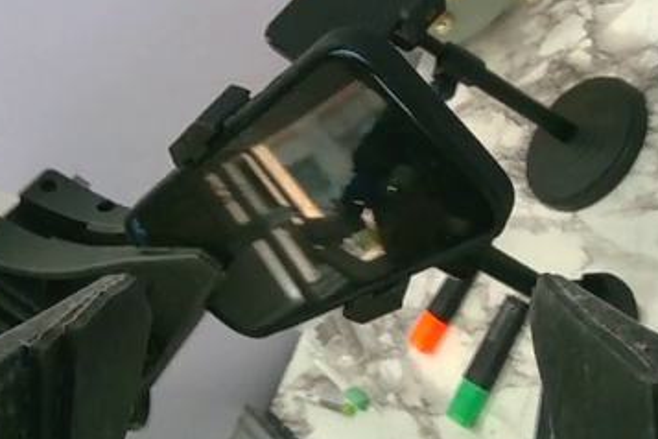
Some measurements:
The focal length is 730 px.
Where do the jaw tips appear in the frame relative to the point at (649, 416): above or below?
Above
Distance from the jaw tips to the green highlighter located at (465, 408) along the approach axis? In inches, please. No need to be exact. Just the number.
6
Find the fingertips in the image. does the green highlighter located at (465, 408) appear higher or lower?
Lower
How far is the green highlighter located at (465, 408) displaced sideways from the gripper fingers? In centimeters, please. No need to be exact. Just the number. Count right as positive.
8
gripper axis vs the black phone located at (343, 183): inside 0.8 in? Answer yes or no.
No
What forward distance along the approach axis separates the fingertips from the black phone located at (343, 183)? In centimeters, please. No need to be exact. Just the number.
6
